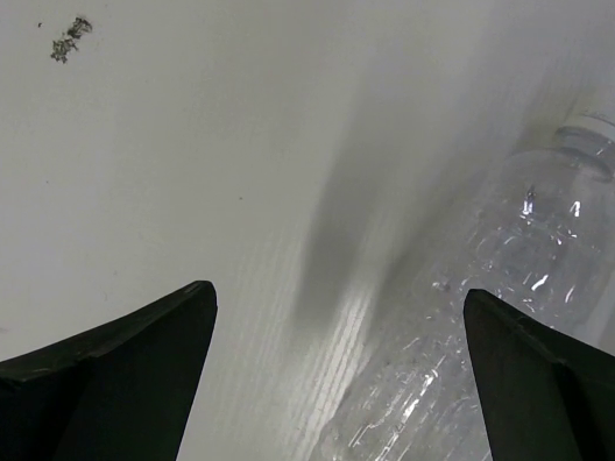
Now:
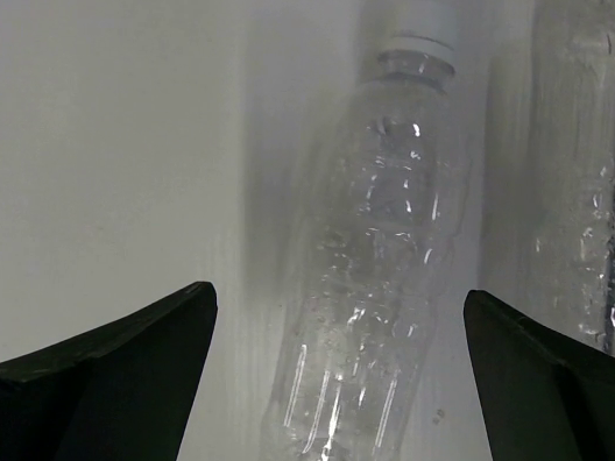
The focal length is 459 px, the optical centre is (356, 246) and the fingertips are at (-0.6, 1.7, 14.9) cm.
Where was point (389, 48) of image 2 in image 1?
[573, 124]
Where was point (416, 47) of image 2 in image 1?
[602, 130]
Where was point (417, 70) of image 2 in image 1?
[595, 152]
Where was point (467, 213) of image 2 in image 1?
[596, 303]
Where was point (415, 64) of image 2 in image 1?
[594, 146]
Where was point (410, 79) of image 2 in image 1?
[582, 157]
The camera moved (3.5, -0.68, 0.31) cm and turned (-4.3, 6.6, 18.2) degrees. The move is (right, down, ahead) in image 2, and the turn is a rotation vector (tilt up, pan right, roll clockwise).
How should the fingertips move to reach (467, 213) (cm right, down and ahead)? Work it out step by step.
Same point in image 1: (596, 303)
Lens distortion: small
With the camera's turn undone = (596, 303) rotated by (4.3, -6.6, -18.2) degrees = (533, 201)
Parallax in x = 533 − 467 = 66 px
Pixels from centre = 533 − 356 = 177 px
Depth = (focal length × move right − pixels from centre × move ahead) / parallax = (459 × 3.5 − 177 × 0.31) / 66 = (1606.5 − 54.87) / 66 = 1551.63 / 66 = 23.5 cm
Right of the camera = (x − centre x) × depth / focal length = (467 − 356) × 23.5 / 459 = 5.7 cm
Down from the camera = (y − centre y) × depth / focal length = (213 − 246) × 23.5 / 459 = -1.7 cm
Offset = (right, down, depth) − fingertips = (5.7, -1.7, 23.5) − (-0.6, 1.7, 14.9) = (6.3, -3.4, 8.6) cm
Between the fingers? no
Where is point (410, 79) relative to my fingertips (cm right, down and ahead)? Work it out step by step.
Same point in image 1: (582, 157)
Lens distortion: small
With the camera's turn undone = (582, 157) rotated by (4.3, -6.6, -18.2) degrees = (482, 69)
Parallax in x = 482 − 410 = 72 px
Pixels from centre = 482 − 356 = 126 px
Depth = (focal length × move right − pixels from centre × move ahead) / parallax = (459 × 3.5 − 126 × 0.31) / 72 = (1606.5 − 39.06) / 72 = 1567.44 / 72 = 21.8 cm
Right of the camera = (x − centre x) × depth / focal length = (410 − 356) × 21.8 / 459 = 2.6 cm
Down from the camera = (y − centre y) × depth / focal length = (79 − 246) × 21.8 / 459 = -7.9 cm
Offset = (right, down, depth) − fingertips = (2.6, -7.9, 21.8) − (-0.6, 1.7, 14.9) = (3.2, -9.6, 6.9) cm
Between the fingers? no
